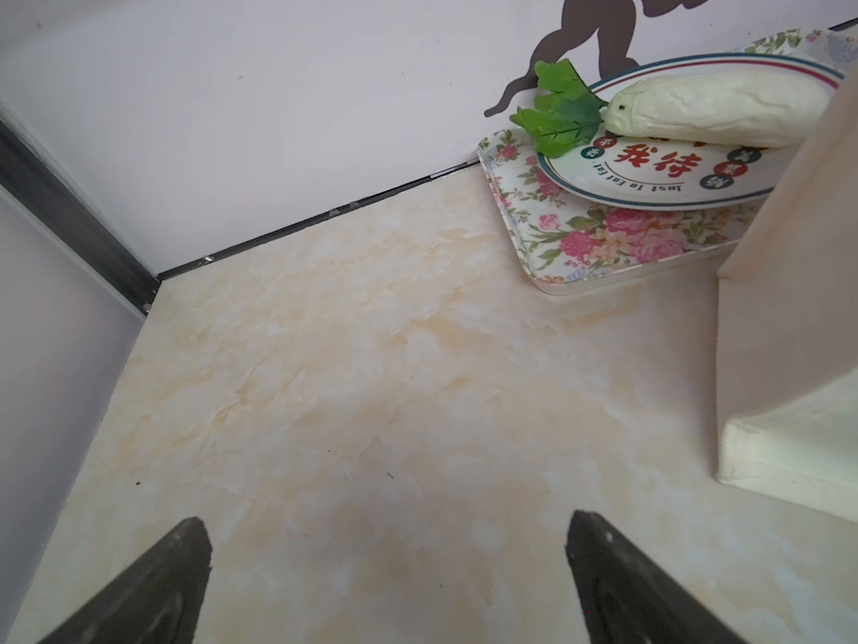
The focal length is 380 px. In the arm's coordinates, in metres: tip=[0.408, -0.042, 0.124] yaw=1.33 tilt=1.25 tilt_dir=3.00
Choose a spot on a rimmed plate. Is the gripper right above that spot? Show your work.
Rimmed plate: pixel (645, 173)
Spot straight below the gripper: (460, 620)
Error right in the picture ≈ 0.185 m
Error up in the picture ≈ 0.252 m
Picture right, in the arm's axes = (cos(yaw), sin(yaw)) = (cos(1.33), sin(1.33)) = (0.238, 0.971)
Picture up, in the arm's axes = (-sin(yaw), cos(yaw)) = (-0.971, 0.238)
Move = error right · picture right + error up · picture up = 0.185 · (0.238, 0.971) + 0.252 · (-0.971, 0.238) = (-0.201, 0.240) m
Goal = tip + move = (0.408, -0.042) + (-0.201, 0.240) = (0.207, 0.198) m
Distance to move = √((-0.201)² + 0.240²) = 0.313 m
Lined up (within 0.02 m)? 0.313 ≥ 0.02, so no
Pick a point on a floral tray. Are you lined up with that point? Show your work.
Floral tray: pixel (584, 244)
Spot straight below the gripper: (460, 620)
Error right in the picture ≈ 0.124 m
Error up in the picture ≈ 0.203 m
Picture right, in the arm's axes = (cos(yaw), sin(yaw)) = (cos(1.33), sin(1.33)) = (0.238, 0.971)
Picture up, in the arm's axes = (-sin(yaw), cos(yaw)) = (-0.971, 0.238)
Move = error right · picture right + error up · picture up = 0.124 · (0.238, 0.971) + 0.203 · (-0.971, 0.238) = (-0.168, 0.169) m
Goal = tip + move = (0.408, -0.042) + (-0.168, 0.169) = (0.240, 0.127) m
Distance to move = √((-0.168)² + 0.169²) = 0.238 m
Lined up (within 0.02 m)? 0.238 ≥ 0.02, so no
